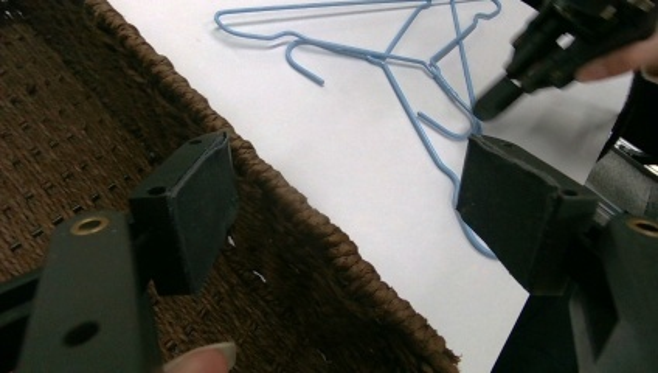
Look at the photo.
<question>Could you figure out which of the point at (65,246) and the point at (159,20) is farther away?</question>
<answer>Farther: the point at (159,20)</answer>
<question>Which object lies further away from the lens, the point at (120,190) or the point at (202,109)?</question>
<answer>The point at (120,190) is more distant.</answer>
<question>Let me know the depth of the point at (177,264). A rough figure will do.</question>
<answer>Close to 8 centimeters.</answer>
<question>what is distance of the point at (533,216) to the camera
A rough figure will do.</question>
<answer>Estimated at 8 centimeters.</answer>
<question>Where along the depth axis is the point at (225,159), counting from the camera? A rough figure will do.</question>
<answer>Estimated at 10 centimeters.</answer>
